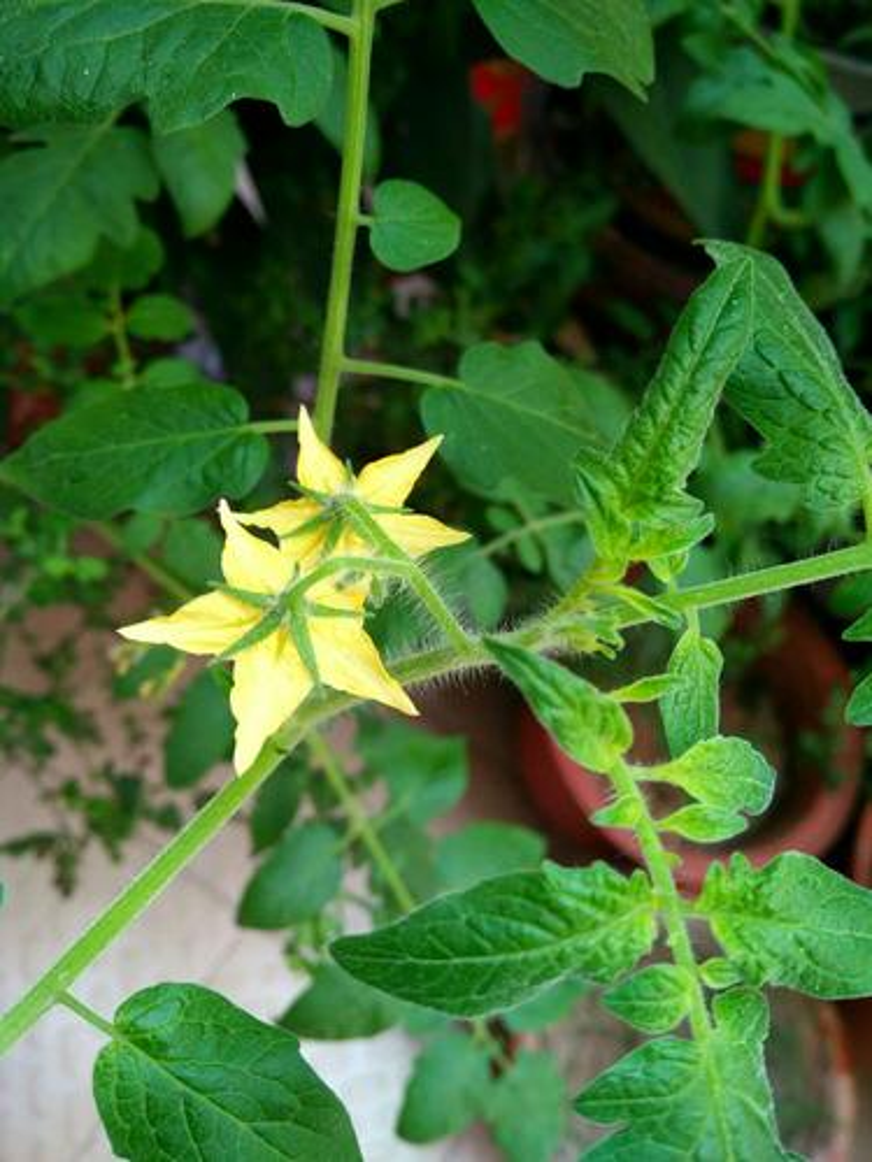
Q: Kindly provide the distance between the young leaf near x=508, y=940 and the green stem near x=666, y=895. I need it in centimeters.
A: 1.7 centimeters.
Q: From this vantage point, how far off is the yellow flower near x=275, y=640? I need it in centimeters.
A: 20.4 centimeters.
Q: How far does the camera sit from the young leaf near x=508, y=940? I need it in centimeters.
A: 19.4 centimeters.
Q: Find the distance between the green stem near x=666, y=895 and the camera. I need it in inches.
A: 8.0 inches.
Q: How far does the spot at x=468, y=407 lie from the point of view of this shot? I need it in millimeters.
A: 272 millimeters.
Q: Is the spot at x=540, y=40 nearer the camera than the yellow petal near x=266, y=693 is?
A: Nope.
